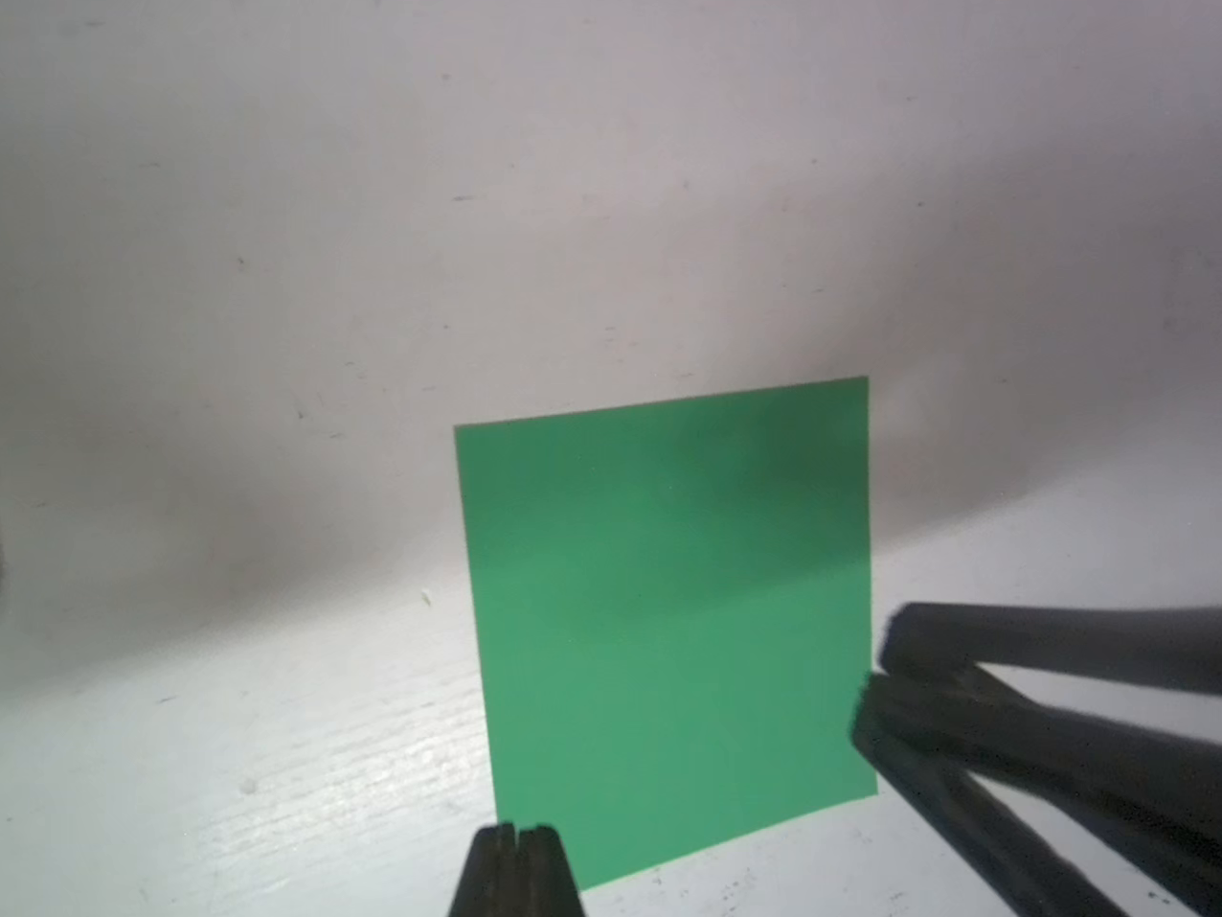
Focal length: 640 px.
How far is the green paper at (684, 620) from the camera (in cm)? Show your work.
Real size ≈ 11.8 cm
Opposite edges: (660, 403), (709, 845)
Size in pixels = √((709 − 660)² + (845 − 403)²) = 445 px
Depth = focal length × real size ÷ size in pixels = 640 × 11.8 ÷ 445 = 17.0 cm
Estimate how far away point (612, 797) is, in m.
0.171
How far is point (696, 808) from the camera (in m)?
0.180
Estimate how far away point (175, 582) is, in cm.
13.4
